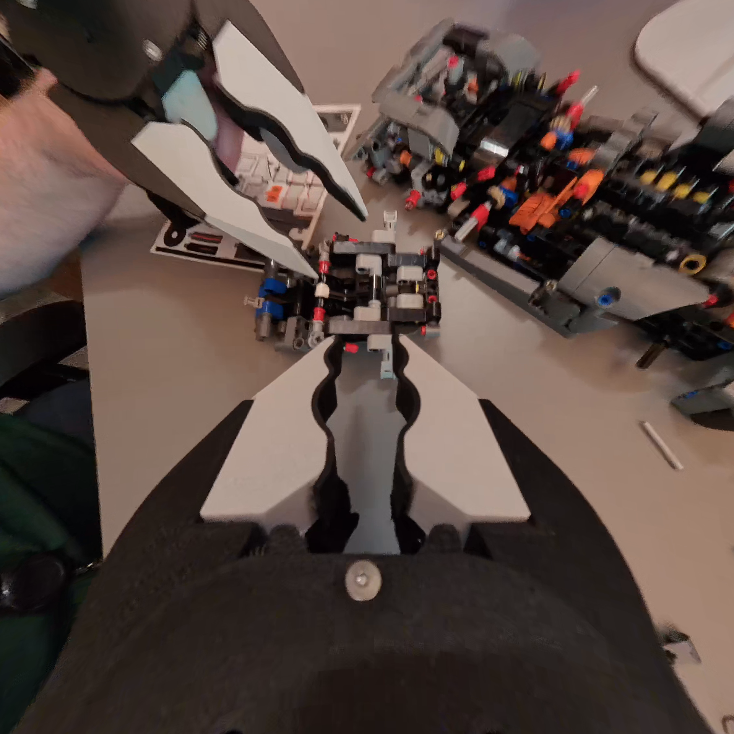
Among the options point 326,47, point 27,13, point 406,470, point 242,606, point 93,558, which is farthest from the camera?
point 326,47

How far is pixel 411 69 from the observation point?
180 mm

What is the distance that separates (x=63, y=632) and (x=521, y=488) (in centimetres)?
29.7

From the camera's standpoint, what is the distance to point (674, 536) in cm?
14.0

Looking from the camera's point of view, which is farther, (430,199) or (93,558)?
(93,558)

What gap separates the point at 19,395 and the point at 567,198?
62.9cm

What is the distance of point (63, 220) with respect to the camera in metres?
0.244

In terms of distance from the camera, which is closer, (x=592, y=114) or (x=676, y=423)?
(x=676, y=423)

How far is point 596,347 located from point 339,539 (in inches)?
6.97

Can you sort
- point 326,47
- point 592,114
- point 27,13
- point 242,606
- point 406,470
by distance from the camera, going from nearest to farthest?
point 242,606 → point 406,470 → point 27,13 → point 592,114 → point 326,47

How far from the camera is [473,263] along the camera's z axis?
0.186 m

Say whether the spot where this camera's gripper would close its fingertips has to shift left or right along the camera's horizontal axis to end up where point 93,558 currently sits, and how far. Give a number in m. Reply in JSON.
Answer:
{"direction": "left", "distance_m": 0.202}

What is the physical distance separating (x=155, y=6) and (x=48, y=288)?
25.28 inches

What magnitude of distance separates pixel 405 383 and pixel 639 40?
29.3 cm

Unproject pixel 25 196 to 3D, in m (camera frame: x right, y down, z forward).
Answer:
(-0.244, -0.122, 0.220)

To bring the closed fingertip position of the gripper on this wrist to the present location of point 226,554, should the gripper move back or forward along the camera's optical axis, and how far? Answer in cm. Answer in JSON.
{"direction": "back", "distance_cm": 9.6}

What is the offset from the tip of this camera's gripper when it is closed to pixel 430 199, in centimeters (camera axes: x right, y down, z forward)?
(4.1, -9.5, 5.0)

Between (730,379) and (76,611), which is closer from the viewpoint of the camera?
(730,379)

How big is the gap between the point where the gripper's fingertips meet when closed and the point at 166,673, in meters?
0.128

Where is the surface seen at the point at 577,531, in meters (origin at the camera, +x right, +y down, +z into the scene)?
(0.041, 0.032, 0.060)

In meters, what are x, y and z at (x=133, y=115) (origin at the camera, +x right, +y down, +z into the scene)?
(-0.107, -0.115, 0.141)

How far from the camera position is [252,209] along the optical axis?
0.534 feet

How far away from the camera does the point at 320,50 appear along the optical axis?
0.285 meters

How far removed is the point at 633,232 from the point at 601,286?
0.124 ft

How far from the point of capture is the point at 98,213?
254mm

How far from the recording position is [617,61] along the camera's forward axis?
0.207 metres

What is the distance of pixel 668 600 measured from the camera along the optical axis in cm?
13.5
